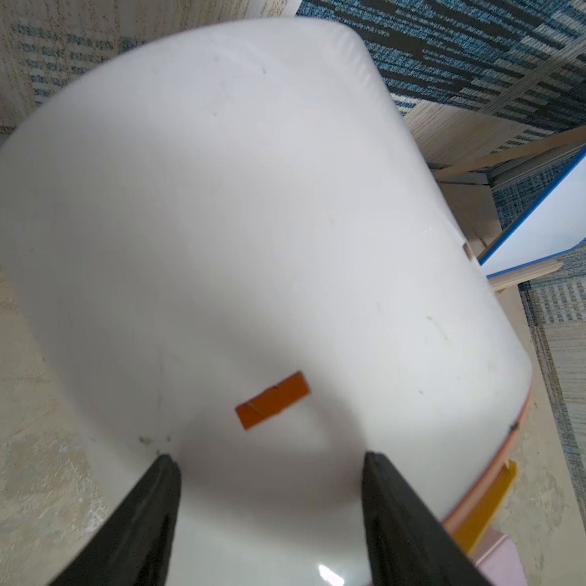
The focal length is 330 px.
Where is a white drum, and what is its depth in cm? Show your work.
Pixel: (224, 229)
Edges: (119, 56), (361, 514)
Apparent size = sqrt((361 - 119)^2 + (514 - 56)^2) = 518 px
Physical size ≈ 14.7 cm
Depth = focal length * physical size / apparent size = 330 * 14.7 / 518 = 9.4 cm
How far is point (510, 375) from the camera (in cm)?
12.9
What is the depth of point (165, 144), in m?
0.10
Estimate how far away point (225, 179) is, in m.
0.10
